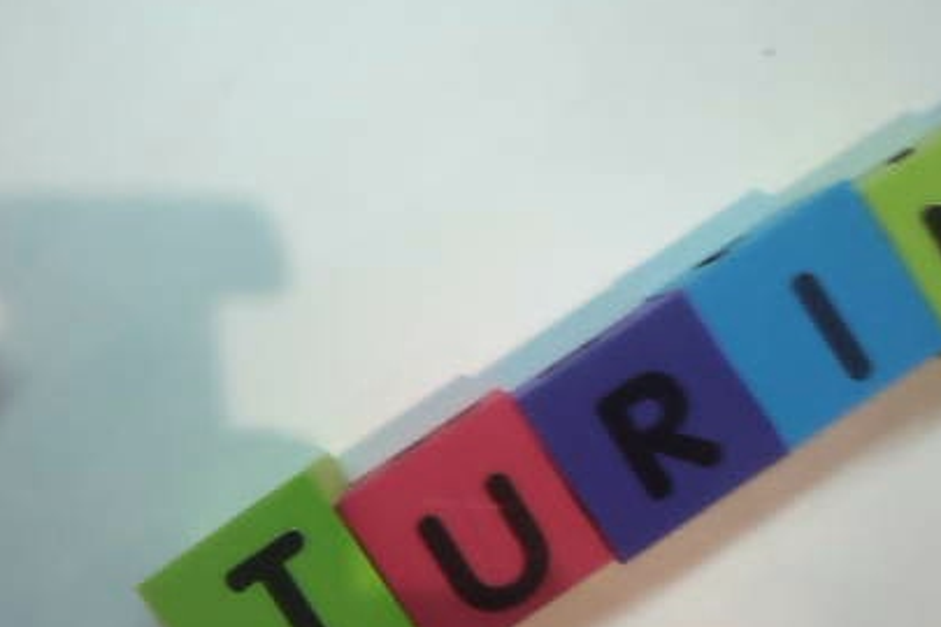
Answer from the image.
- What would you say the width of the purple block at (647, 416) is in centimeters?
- around 4.8 centimetres
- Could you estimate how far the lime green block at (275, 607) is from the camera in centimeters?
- around 25.7 centimetres
